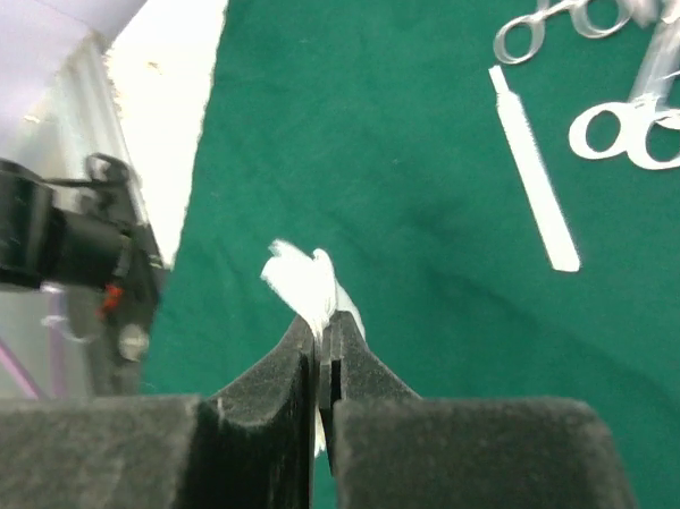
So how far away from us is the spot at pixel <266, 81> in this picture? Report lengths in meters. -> 0.350 m
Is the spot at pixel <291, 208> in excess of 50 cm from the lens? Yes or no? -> No
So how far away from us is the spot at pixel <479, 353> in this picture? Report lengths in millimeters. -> 235 mm
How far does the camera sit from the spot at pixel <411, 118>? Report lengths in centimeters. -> 28.2 cm
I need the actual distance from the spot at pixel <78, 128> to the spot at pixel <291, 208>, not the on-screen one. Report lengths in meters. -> 0.336 m
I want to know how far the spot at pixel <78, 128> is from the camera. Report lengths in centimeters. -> 50.2 cm
